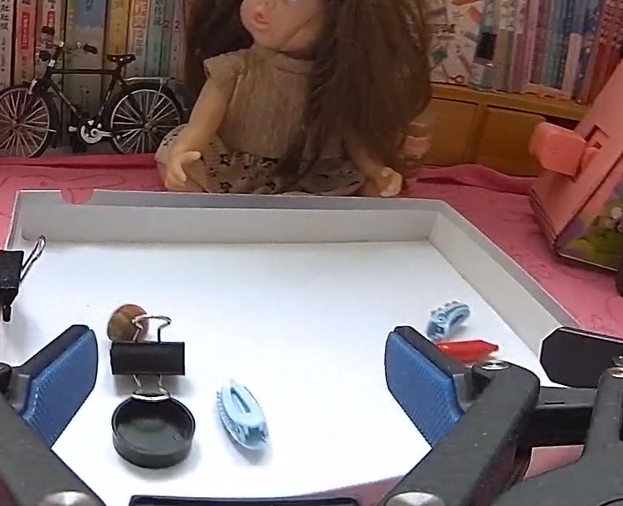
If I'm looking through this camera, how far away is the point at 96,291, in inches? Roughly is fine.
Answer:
Looks like 12 inches.
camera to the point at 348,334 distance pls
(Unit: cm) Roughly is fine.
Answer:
Its depth is about 33 centimeters.
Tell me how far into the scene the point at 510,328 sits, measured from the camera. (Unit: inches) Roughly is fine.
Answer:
Estimated at 14 inches.
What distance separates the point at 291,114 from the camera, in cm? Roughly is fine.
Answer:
That's 44 centimeters.
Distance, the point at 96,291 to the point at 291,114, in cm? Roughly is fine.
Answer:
About 20 centimeters apart.
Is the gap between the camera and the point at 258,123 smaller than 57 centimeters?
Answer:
Yep.
